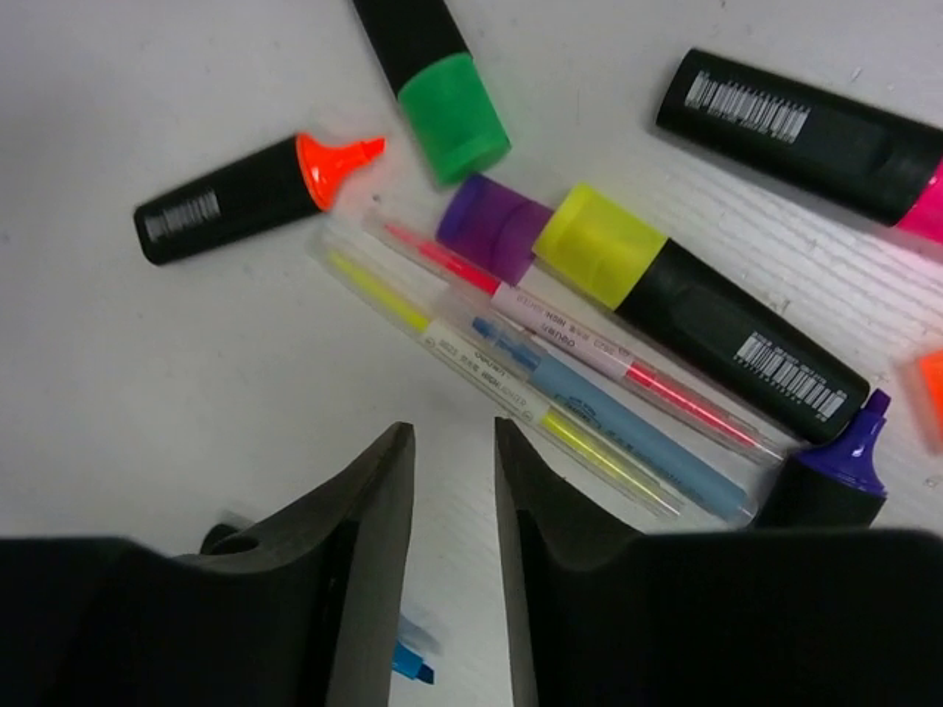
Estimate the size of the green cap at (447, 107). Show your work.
True size ~ 3.4 cm
Endpoints: (428, 65), (477, 171)
Apparent size = sqrt((477 - 428)**2 + (171 - 65)**2) = 117 px
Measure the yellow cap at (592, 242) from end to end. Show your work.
True size ~ 3.2 cm
Endpoints: (552, 216), (642, 275)
Apparent size = sqrt((642 - 552)**2 + (275 - 216)**2) = 108 px
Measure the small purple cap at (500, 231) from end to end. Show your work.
True size ~ 2.9 cm
Endpoints: (450, 206), (530, 246)
Apparent size = sqrt((530 - 450)**2 + (246 - 206)**2) = 89 px
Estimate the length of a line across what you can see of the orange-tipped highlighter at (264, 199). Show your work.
True size ~ 2.4 cm
Endpoints: (250, 157), (274, 227)
Apparent size = sqrt((274 - 250)**2 + (227 - 157)**2) = 74 px
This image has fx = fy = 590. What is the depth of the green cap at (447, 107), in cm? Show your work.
Distance from the camera = focal length * true size / apparent size = 590 * 3.4 / 117 = 17.1 cm
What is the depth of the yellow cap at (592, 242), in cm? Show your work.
Distance from the camera = focal length * true size / apparent size = 590 * 3.2 / 108 = 17.5 cm
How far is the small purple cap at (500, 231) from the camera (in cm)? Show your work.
Distance from the camera = focal length * true size / apparent size = 590 * 2.9 / 89 = 19.2 cm
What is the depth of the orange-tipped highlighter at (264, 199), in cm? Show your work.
Distance from the camera = focal length * true size / apparent size = 590 * 2.4 / 74 = 19.1 cm
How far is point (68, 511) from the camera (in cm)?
24.3
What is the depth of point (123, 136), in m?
0.221
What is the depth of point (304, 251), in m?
0.209
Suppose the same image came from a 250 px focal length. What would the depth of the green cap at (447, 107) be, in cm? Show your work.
Distance from the camera = focal length * true size / apparent size = 250 * 3.4 / 117 = 7.3 cm
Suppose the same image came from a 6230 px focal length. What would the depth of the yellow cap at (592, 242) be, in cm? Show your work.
Distance from the camera = focal length * true size / apparent size = 6230 * 3.2 / 108 = 184.6 cm
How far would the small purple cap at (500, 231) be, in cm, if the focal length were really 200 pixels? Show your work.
Distance from the camera = focal length * true size / apparent size = 200 * 2.9 / 89 = 6.5 cm
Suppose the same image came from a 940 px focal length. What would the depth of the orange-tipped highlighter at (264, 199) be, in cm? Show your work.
Distance from the camera = focal length * true size / apparent size = 940 * 2.4 / 74 = 30.5 cm
